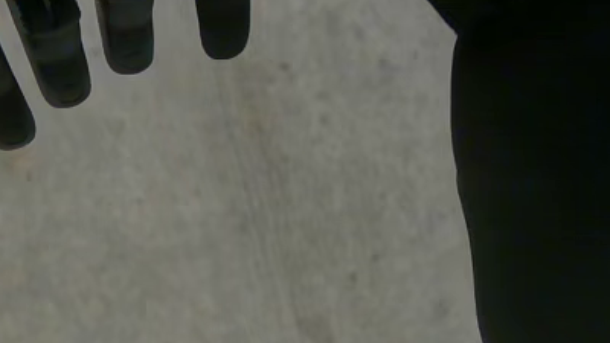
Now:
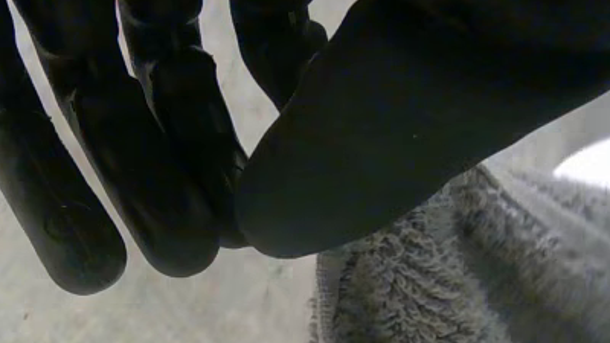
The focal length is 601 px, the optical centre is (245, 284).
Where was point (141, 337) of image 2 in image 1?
[229, 263]
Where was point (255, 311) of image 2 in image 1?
[337, 285]
